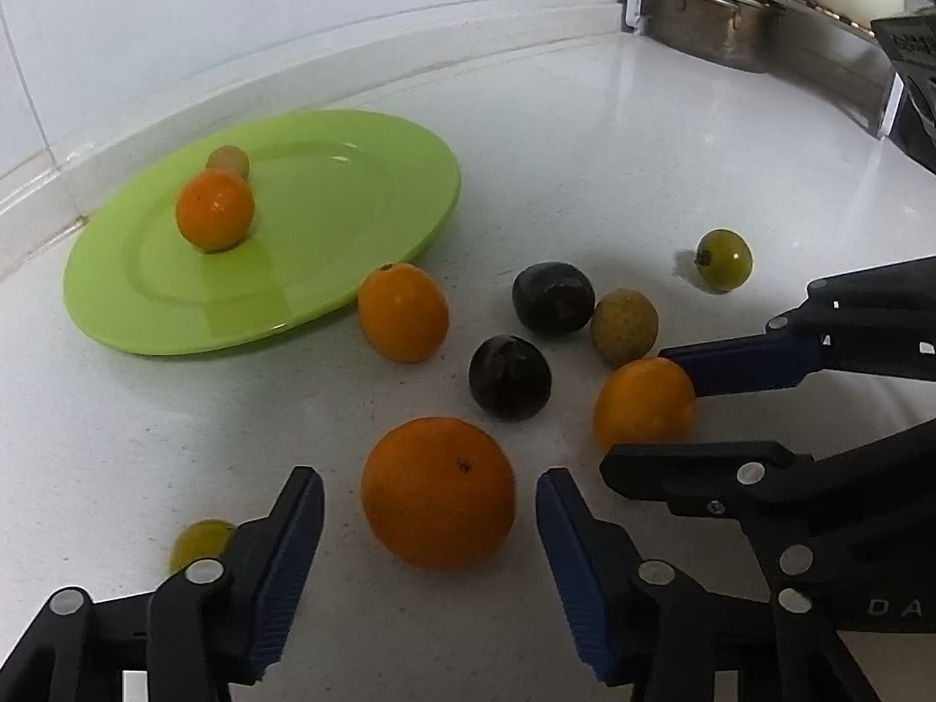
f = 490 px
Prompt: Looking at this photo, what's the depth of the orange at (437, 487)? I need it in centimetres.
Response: 10.7

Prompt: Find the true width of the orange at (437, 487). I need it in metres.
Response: 0.036

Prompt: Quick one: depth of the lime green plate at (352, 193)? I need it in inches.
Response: 9.8

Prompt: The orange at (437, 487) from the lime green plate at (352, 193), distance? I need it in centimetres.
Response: 18.7

